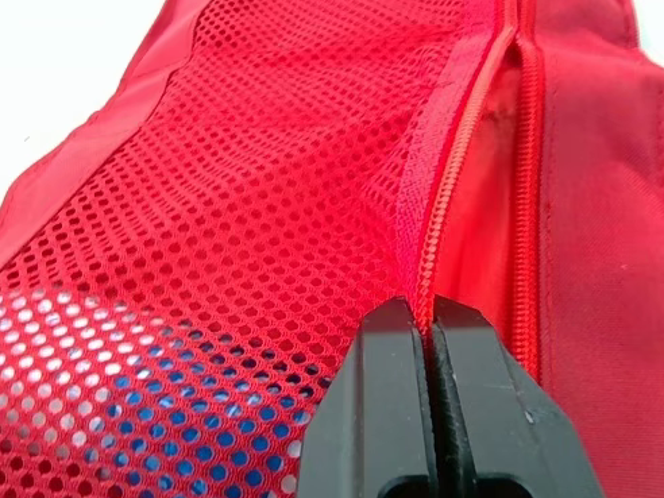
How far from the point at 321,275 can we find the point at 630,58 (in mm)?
117

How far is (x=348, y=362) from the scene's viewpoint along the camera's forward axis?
7.1 centimetres

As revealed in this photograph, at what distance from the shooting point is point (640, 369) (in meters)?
0.101

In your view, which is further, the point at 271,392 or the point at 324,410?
the point at 271,392

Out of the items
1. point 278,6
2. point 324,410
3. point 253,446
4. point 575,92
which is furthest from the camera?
point 278,6

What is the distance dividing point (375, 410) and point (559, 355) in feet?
0.186

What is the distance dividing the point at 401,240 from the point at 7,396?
0.289ft

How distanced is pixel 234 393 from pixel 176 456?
1.5 cm

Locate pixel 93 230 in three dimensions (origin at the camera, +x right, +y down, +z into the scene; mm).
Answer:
(-62, -5, 143)

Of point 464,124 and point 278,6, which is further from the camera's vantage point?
point 278,6

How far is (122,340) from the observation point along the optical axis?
4.55 inches

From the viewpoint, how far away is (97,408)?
0.349 feet

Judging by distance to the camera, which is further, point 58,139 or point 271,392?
point 58,139

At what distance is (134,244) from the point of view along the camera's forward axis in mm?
134

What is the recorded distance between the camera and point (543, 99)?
135 mm

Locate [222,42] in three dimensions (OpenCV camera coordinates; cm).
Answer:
(-3.7, -7.0, 18.5)

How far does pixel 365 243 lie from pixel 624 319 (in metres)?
0.058

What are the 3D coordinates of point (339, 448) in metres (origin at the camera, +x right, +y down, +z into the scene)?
(0.001, 0.023, 0.060)

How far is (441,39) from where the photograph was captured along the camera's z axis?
160 mm

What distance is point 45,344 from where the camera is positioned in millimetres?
119

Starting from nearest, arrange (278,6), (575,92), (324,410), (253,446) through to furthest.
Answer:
(324,410) → (253,446) → (575,92) → (278,6)

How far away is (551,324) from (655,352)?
2.2 centimetres

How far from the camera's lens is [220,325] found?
0.374ft
